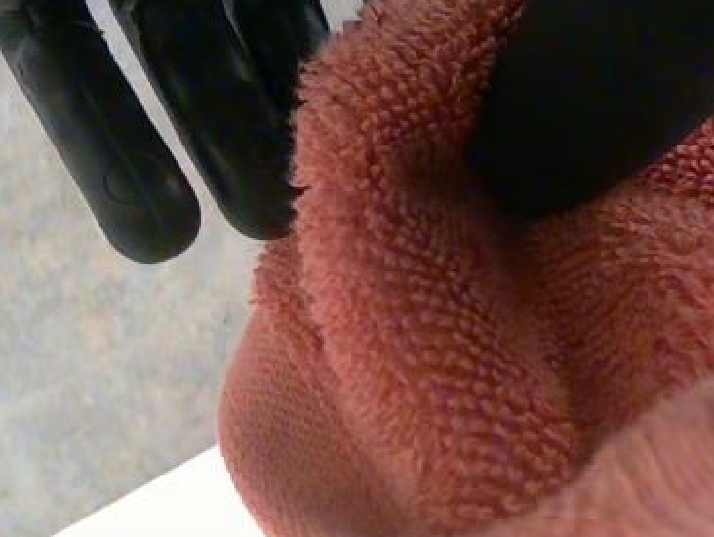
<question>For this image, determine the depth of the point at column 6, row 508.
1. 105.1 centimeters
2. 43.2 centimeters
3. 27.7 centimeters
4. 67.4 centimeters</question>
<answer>4</answer>
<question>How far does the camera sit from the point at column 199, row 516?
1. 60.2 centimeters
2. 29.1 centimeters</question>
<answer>1</answer>
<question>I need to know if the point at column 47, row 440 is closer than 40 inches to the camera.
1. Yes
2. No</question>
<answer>1</answer>
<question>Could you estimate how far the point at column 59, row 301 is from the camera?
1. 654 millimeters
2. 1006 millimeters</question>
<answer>1</answer>
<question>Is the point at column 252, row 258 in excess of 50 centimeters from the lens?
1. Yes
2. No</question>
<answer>1</answer>
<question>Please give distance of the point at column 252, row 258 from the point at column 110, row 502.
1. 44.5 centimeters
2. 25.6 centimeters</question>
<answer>2</answer>
